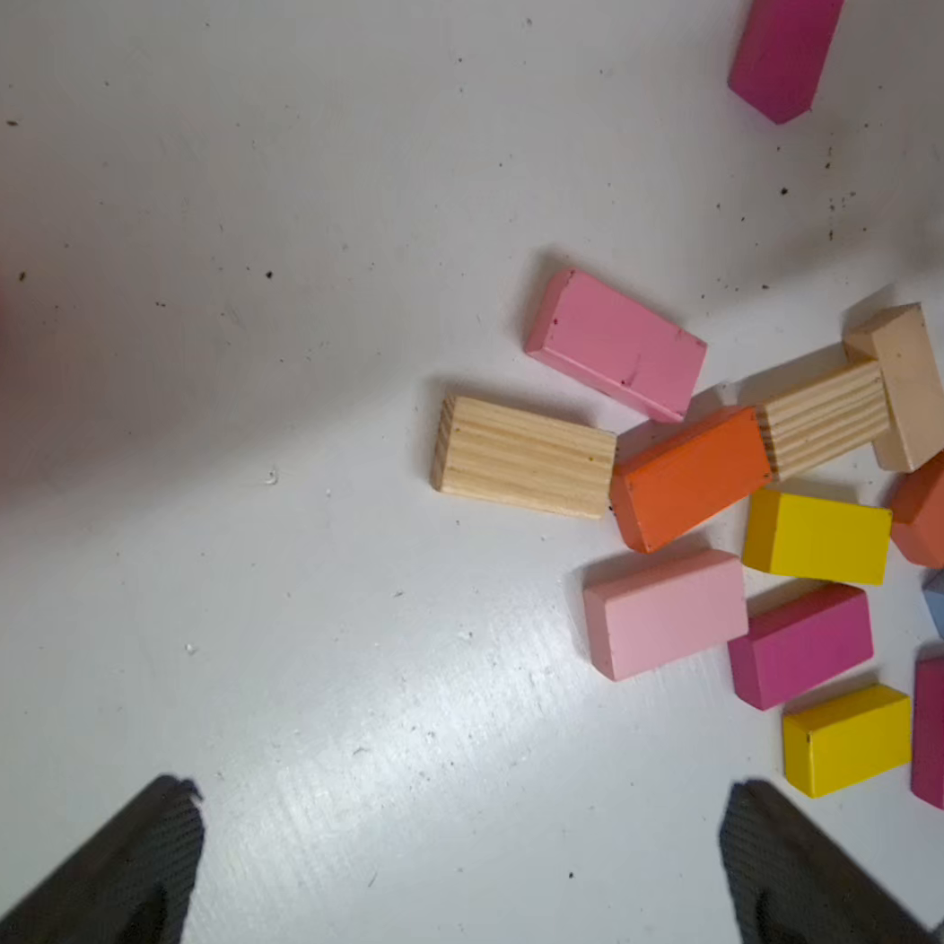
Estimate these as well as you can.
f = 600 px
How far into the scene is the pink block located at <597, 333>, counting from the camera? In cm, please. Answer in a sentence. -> The distance between the lens and the pink block located at <597, 333> is 19.9 cm.
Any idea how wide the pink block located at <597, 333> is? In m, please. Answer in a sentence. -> The width across the pink block located at <597, 333> works out to 0.030 m.
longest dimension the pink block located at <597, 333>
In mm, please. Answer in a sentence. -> The span of the pink block located at <597, 333> along its longest direction is 62 mm.
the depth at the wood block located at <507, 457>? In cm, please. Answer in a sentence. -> The depth of the wood block located at <507, 457> is 19.3 cm.
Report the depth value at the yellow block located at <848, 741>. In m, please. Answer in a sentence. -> In camera coordinates, the yellow block located at <848, 741> has a depth of 0.248 m.
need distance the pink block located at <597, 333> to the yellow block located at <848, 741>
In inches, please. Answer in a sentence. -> The pink block located at <597, 333> and the yellow block located at <848, 741> sit about 7.6 in from each other.
